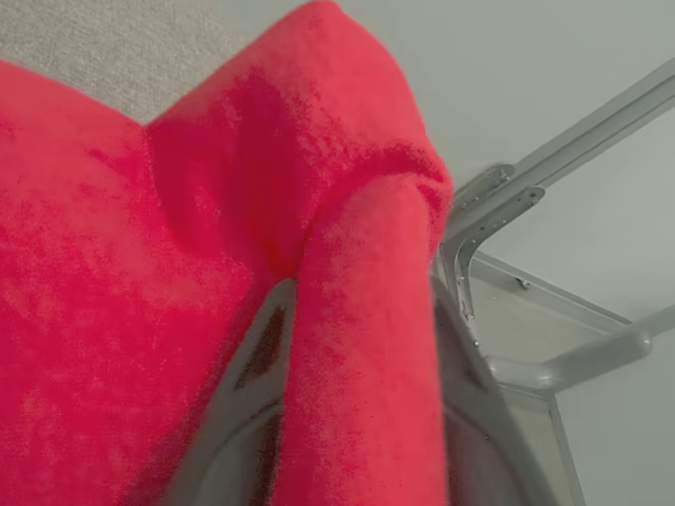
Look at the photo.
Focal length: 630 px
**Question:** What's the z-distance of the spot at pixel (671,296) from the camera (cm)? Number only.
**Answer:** 121

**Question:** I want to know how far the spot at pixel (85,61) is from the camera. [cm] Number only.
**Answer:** 22

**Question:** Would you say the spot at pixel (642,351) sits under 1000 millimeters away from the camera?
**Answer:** Yes.

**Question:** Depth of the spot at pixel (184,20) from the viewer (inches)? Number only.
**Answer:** 11

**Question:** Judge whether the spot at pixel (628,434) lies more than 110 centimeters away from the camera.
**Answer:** No.

